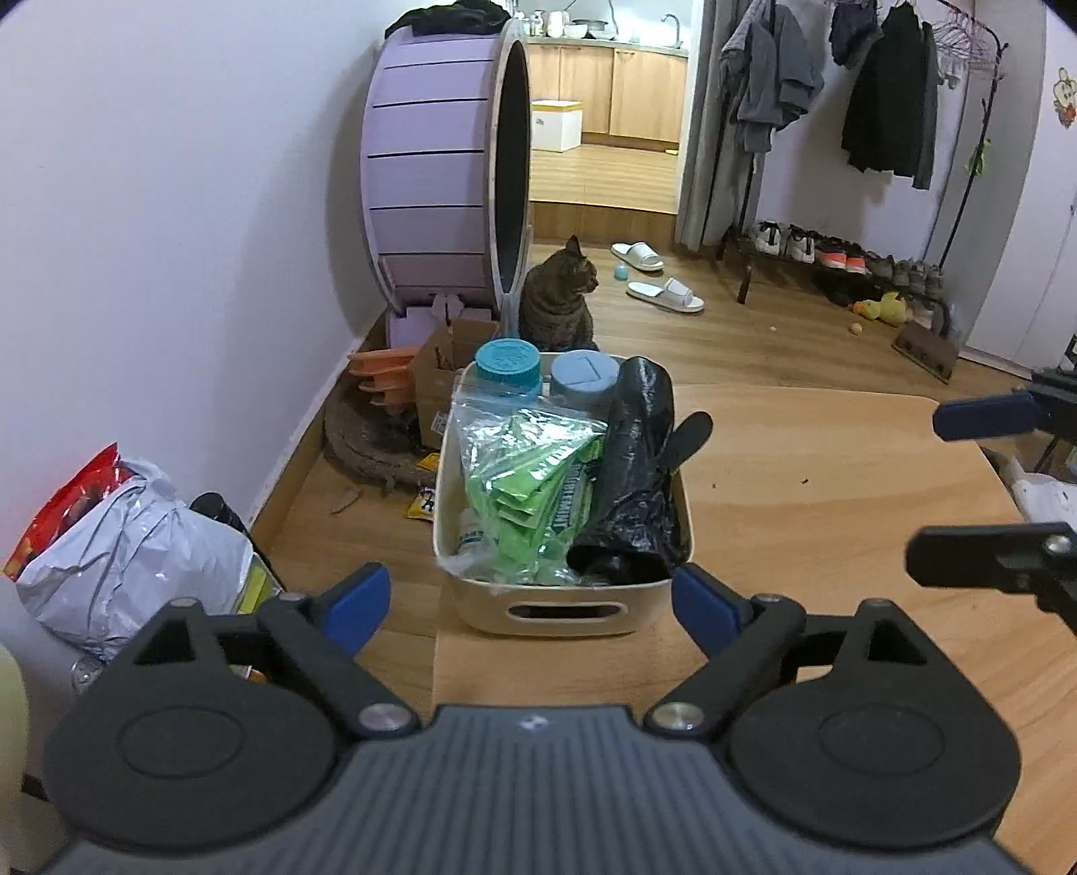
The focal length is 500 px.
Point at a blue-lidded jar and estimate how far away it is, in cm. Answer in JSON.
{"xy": [506, 363], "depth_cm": 32.7}
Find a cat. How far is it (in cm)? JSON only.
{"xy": [555, 317], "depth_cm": 114.3}
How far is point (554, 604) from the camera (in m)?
0.245
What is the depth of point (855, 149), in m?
1.394
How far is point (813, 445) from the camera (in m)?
0.409
